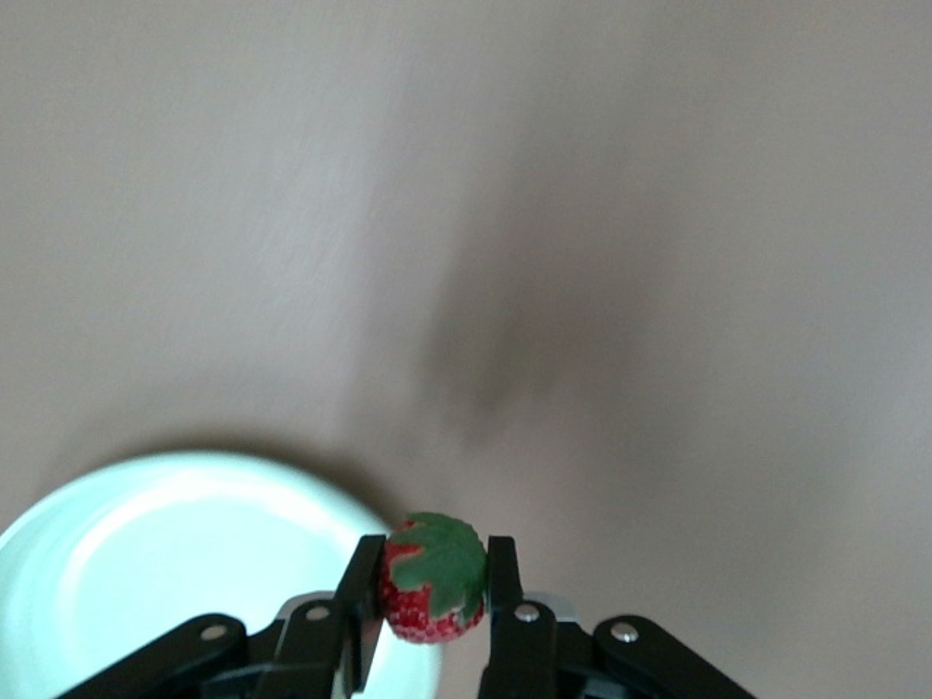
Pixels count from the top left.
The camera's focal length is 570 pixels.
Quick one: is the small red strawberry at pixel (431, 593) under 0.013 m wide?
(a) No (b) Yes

a

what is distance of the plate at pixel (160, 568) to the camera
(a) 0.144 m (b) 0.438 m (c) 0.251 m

c

